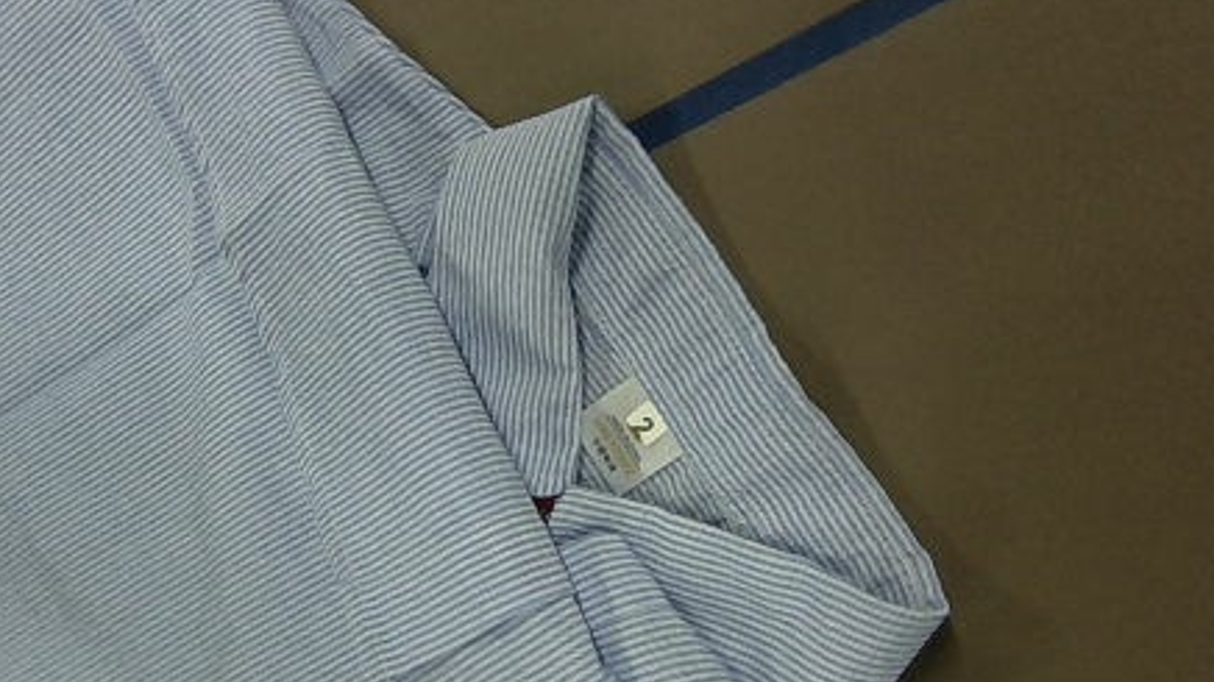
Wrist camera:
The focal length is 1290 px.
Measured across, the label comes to 2.2 centimeters.
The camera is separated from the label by 34.3 centimeters.
